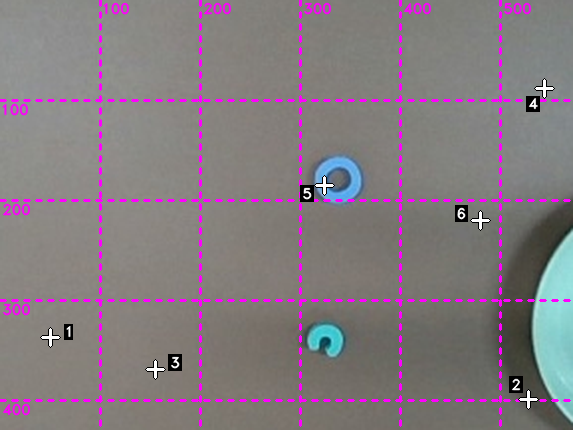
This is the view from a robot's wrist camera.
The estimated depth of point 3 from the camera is 556 millimetres.
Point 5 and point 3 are 181 millimetres apart.
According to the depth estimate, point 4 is 567 millimetres from the camera.
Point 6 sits 572 millimetres from the camera.
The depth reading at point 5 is 548 millimetres.
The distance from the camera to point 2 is 591 millimetres.
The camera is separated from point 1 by 544 millimetres.
